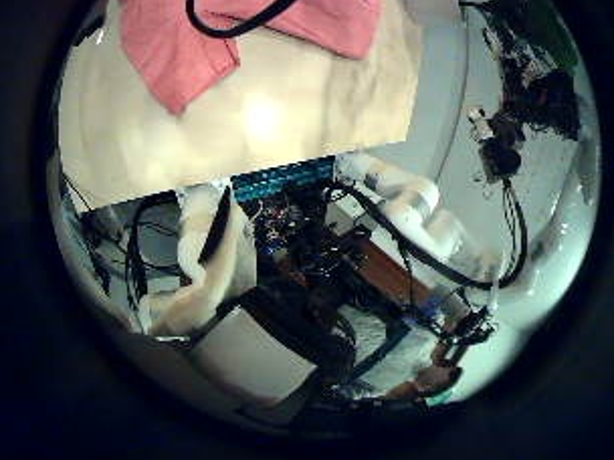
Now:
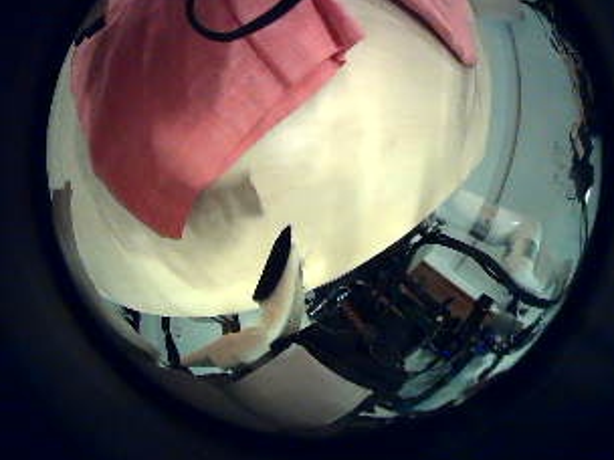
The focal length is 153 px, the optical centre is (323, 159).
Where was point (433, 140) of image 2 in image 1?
[305, 100]
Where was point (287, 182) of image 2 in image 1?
[219, 103]
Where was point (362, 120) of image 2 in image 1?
[250, 84]
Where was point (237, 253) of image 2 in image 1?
[195, 131]
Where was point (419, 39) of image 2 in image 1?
[294, 47]
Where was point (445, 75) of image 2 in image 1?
[320, 65]
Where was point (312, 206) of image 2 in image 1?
[227, 115]
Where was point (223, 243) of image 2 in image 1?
[192, 124]
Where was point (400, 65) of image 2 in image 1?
[275, 61]
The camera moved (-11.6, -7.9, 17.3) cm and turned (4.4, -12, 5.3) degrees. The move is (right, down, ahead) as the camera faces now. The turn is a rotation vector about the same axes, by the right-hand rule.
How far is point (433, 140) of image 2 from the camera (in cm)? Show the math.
Same point in image 1: (305, 100)
Lens distortion: too large to triangulate
Depth by eye ≈ 16.2 cm
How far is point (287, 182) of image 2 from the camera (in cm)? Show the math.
Same point in image 1: (219, 103)
Lens distortion: too large to triangulate
Depth by eye ≈ 9.2 cm
